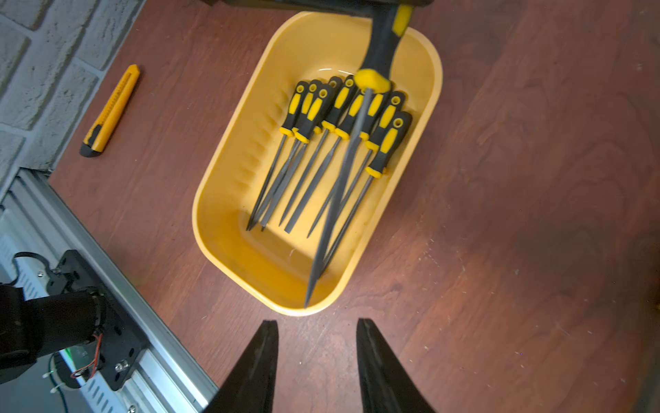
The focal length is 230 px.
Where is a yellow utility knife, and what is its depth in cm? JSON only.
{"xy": [97, 138], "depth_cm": 35.7}
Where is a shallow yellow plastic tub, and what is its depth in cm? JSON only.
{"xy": [317, 46], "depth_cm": 25.0}
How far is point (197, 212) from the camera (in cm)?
22.6
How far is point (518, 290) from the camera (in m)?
0.202
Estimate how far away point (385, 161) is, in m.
0.228
